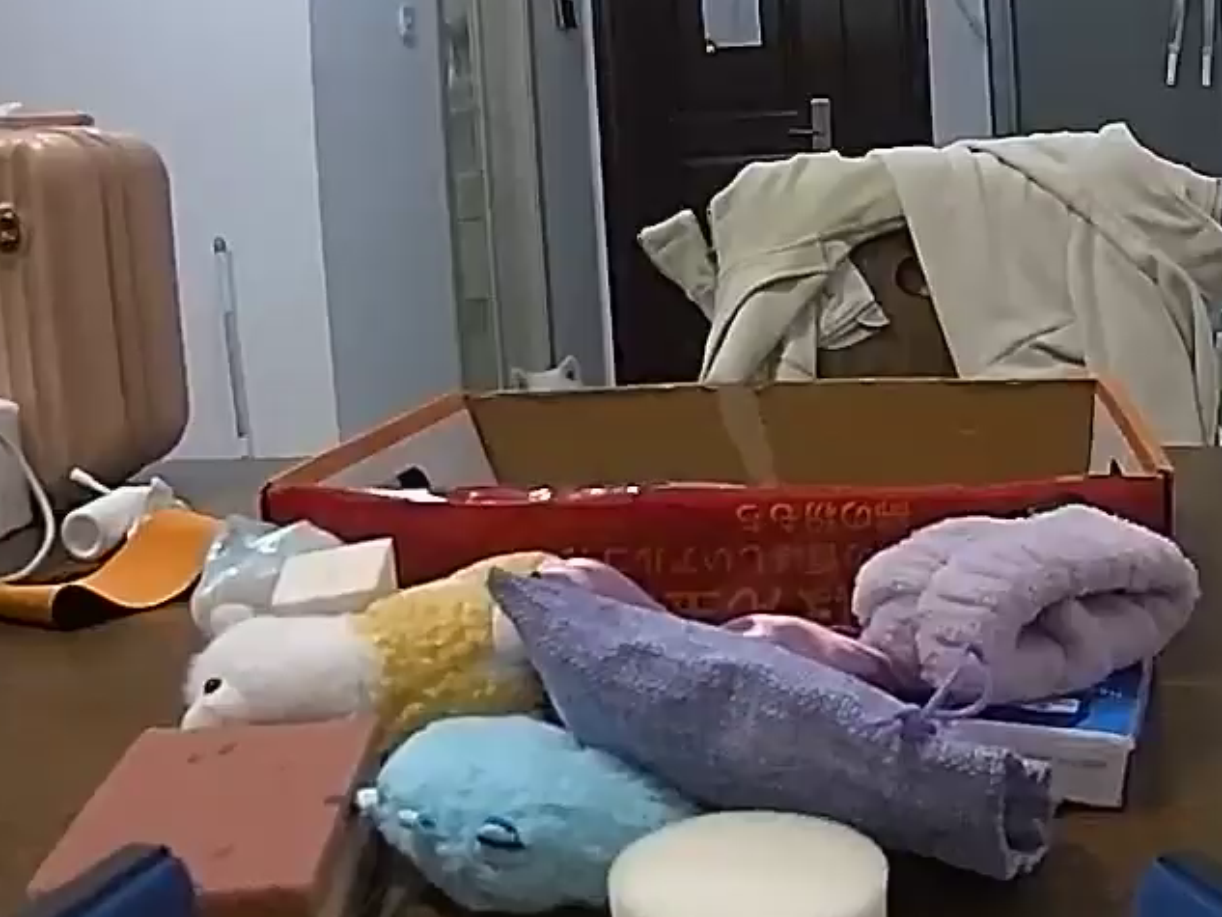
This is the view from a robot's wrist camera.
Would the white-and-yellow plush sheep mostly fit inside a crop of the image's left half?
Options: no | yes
yes
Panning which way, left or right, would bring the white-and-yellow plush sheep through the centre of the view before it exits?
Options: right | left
left
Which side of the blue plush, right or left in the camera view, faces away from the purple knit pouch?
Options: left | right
left
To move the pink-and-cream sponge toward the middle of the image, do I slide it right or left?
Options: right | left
right
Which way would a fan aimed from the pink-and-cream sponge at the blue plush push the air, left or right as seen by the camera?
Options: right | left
right
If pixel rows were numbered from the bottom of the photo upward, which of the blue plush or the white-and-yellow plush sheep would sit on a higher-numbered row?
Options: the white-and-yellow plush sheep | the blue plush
the white-and-yellow plush sheep
